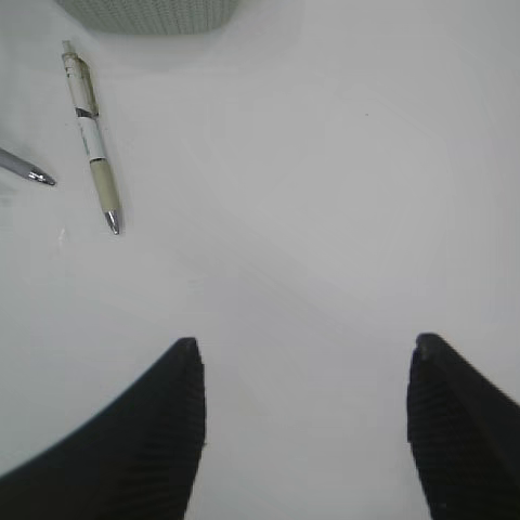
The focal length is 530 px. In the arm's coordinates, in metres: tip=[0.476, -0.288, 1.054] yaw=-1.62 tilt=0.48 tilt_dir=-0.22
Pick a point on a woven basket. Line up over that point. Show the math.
Woven basket: at (128, 16)
Where the gripper would land: (264, 291)
Error right in the picture ~ -0.095 m
Error up in the picture ~ 0.193 m
Picture right, in the arm's axes = (cos(yaw), sin(yaw)) = (cos(-1.62), sin(-1.62)) = (-0.049, -0.999)
Picture up, in the arm's axes = (-sin(yaw), cos(yaw)) = (0.999, -0.049)
Move = error right * picture right + error up * picture up = -0.095 * (-0.049, -0.999) + 0.193 * (0.999, -0.049) = (0.197, 0.085) m
New position = tip + move = (0.476, -0.288) + (0.197, 0.085) = (0.673, -0.203) m
Distance to move = sqrt(0.197**2 + 0.085**2) = 0.215 m
Lined up to begin with (within 0.02 m)? 0.215 >= 0.02, so no
